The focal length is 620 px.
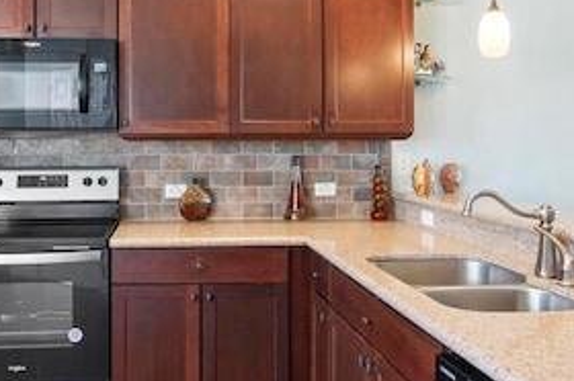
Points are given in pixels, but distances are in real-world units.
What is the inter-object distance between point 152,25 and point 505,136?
198 cm

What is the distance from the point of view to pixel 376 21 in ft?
9.67

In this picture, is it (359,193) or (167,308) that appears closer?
(167,308)

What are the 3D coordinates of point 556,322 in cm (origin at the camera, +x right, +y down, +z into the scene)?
(59, 29, 147)

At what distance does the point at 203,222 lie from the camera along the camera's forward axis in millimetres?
3051

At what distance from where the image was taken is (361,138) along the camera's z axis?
305 cm

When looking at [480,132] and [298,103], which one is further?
[480,132]

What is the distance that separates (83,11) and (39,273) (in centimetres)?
117

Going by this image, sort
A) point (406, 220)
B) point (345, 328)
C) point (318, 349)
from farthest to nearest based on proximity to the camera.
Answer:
point (406, 220) → point (318, 349) → point (345, 328)

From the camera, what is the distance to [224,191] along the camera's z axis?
315 centimetres

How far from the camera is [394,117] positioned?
3.01m

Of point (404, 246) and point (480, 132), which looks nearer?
point (404, 246)

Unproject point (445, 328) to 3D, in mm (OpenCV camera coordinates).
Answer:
(327, 288, 1375)

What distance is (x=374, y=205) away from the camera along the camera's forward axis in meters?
3.26

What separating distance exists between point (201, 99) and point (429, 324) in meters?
1.70

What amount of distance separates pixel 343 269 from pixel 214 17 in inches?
53.7

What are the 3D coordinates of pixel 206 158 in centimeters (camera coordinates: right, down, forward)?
(-42, -17, 312)

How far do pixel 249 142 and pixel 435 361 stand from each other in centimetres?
191

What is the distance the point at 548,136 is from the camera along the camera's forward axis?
11.6 ft

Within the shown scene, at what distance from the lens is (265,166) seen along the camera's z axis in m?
3.19

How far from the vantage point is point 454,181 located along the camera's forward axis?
3373 mm

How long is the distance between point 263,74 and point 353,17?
0.51 m

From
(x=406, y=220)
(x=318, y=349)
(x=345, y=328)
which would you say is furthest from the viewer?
(x=406, y=220)
